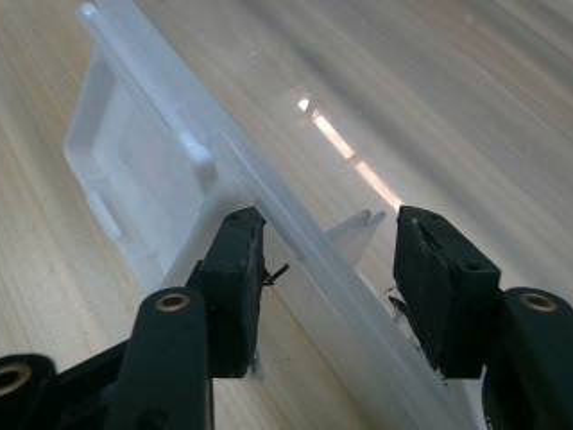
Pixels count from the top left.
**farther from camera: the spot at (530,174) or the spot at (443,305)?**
the spot at (530,174)

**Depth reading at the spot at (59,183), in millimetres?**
approximately 197 mm

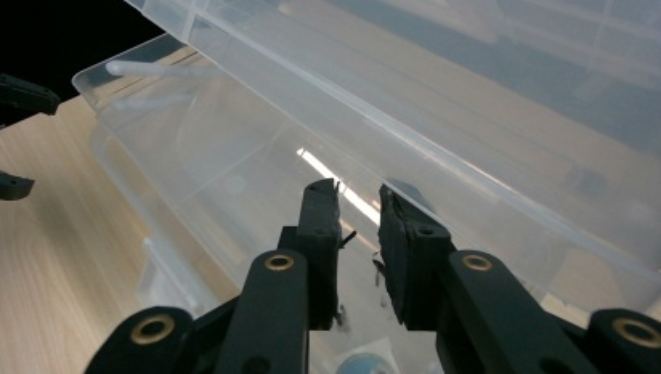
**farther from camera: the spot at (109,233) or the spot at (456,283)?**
the spot at (109,233)

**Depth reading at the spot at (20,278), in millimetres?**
approximately 312 mm

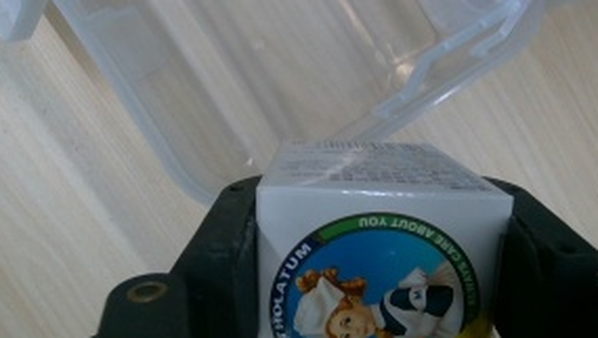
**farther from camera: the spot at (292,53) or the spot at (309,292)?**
the spot at (292,53)

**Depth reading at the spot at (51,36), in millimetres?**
approximately 276 mm

